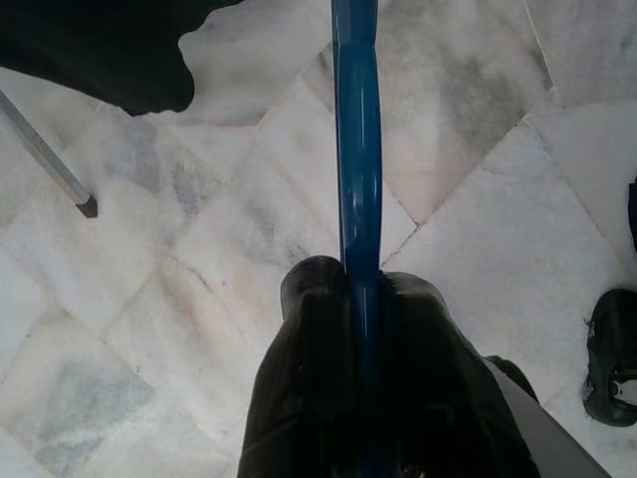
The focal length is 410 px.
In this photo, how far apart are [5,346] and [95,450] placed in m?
0.250

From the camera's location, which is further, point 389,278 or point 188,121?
point 188,121

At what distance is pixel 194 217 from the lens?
68.3 centimetres

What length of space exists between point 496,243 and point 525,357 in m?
0.178

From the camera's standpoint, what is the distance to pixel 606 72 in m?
0.604

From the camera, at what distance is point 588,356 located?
60.6 centimetres

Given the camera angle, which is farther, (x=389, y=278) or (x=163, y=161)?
(x=163, y=161)

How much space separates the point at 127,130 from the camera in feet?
2.285

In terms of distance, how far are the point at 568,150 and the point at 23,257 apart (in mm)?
932

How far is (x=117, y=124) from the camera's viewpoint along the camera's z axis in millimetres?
699

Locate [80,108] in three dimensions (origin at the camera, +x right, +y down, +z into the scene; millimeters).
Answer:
(-425, -233, 706)

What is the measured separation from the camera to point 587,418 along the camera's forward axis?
60.9 centimetres

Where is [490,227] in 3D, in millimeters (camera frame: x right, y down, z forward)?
(258, -20, 621)

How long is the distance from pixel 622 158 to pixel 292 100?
51.1 centimetres

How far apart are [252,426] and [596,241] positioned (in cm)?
68.7

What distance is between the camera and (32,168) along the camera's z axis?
2.352 ft

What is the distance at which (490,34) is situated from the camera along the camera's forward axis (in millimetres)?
624

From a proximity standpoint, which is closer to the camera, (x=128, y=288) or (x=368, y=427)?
(x=368, y=427)

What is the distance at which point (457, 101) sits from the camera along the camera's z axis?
63.0 cm

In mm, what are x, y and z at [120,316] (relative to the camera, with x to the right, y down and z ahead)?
(-349, 131, 702)

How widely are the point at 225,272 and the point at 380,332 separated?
62.2 centimetres
